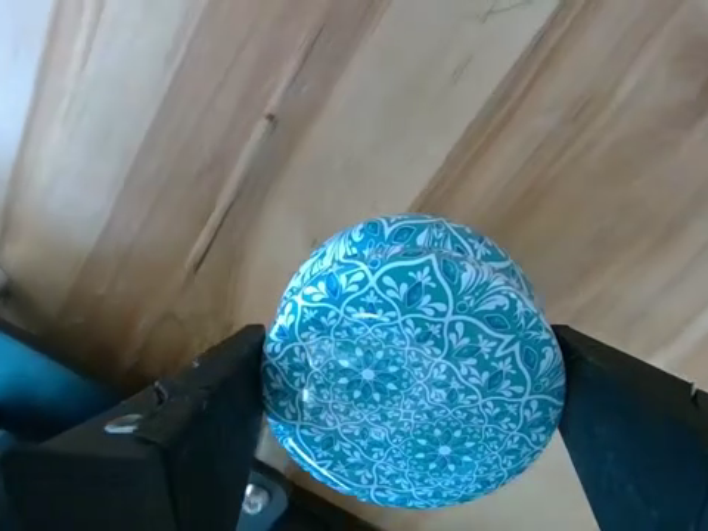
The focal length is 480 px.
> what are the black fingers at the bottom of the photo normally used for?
gripping and holding objects
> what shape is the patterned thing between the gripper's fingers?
it's round, like a disc.
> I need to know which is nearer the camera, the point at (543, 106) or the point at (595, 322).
the point at (543, 106)
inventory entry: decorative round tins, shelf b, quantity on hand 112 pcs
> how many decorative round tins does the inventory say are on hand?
112 pcs
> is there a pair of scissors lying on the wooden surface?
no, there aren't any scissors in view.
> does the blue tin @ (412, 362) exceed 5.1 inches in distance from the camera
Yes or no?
no
